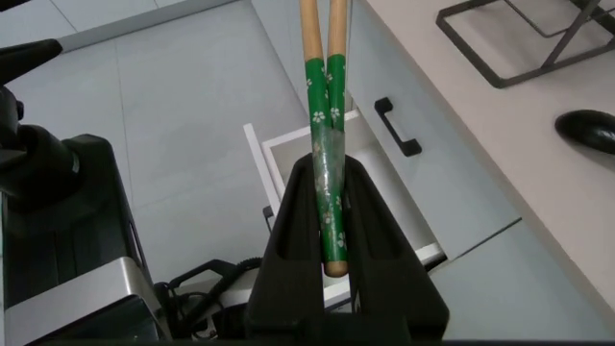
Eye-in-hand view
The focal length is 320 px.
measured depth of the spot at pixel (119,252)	373 millimetres
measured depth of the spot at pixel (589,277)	225 millimetres
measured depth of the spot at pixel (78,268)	361 millimetres
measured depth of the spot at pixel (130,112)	1420 millimetres
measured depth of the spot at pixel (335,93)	122 millimetres
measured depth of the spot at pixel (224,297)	796 millimetres
